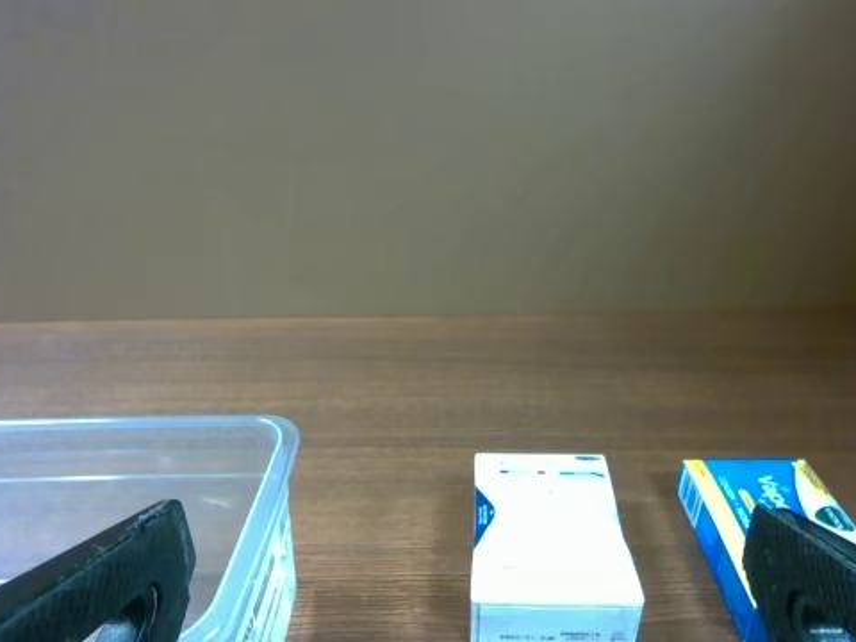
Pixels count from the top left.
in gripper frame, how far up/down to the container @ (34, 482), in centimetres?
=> down by 12.4
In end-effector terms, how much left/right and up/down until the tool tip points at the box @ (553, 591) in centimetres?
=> right by 3.2; down by 15.3
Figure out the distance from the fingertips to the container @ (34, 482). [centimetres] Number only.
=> 30.3
